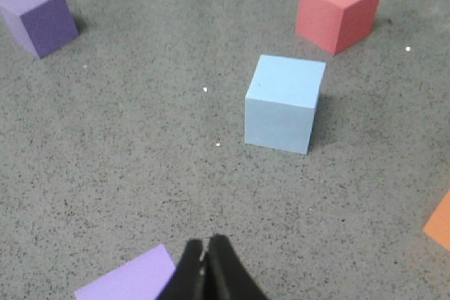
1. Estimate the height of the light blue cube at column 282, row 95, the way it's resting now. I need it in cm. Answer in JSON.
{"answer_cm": 6.0}
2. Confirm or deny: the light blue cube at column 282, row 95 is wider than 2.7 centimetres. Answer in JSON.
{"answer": true}
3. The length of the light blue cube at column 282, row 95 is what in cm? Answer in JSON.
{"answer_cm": 8.3}
